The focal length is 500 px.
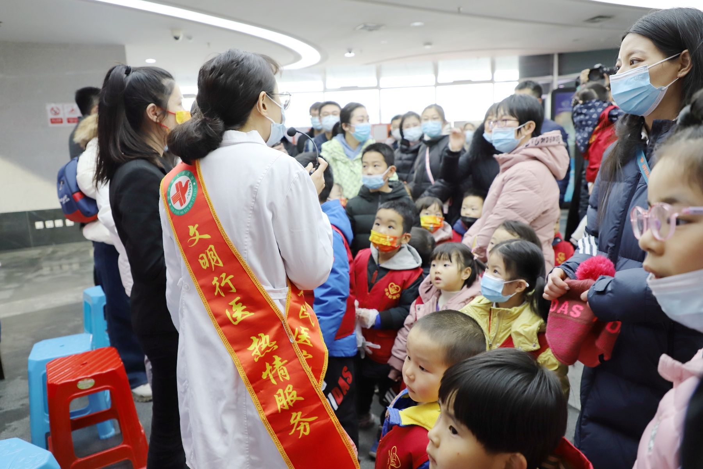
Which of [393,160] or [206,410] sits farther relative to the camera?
[393,160]

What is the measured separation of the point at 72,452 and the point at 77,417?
0.65 ft

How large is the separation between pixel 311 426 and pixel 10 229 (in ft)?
25.6

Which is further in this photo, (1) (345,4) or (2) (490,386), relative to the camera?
(1) (345,4)

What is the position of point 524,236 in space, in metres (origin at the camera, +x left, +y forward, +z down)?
(-0.71, 2.05, 0.01)

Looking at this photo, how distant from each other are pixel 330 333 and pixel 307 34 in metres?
6.87

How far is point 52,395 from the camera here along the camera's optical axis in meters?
1.98

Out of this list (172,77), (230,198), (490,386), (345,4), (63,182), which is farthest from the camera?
(345,4)

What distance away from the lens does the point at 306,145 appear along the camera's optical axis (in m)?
2.86

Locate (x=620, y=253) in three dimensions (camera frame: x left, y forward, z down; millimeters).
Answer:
(-658, 1224, 47)

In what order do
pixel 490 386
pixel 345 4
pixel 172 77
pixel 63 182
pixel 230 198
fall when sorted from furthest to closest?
pixel 345 4 > pixel 63 182 > pixel 172 77 > pixel 230 198 > pixel 490 386

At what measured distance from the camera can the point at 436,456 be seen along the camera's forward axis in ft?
3.14

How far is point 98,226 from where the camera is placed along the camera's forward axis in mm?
2896

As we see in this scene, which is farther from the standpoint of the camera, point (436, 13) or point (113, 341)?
point (436, 13)

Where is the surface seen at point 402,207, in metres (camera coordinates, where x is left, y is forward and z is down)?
(-0.23, 2.31, -0.13)

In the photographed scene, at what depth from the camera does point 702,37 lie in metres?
1.17

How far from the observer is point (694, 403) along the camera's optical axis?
542mm

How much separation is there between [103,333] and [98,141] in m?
1.83

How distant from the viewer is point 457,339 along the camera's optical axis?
4.11ft

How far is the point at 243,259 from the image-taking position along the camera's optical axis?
3.86ft

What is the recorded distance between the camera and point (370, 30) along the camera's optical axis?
7.69 metres

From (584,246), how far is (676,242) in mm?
838

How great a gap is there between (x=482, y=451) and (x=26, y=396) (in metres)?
2.99
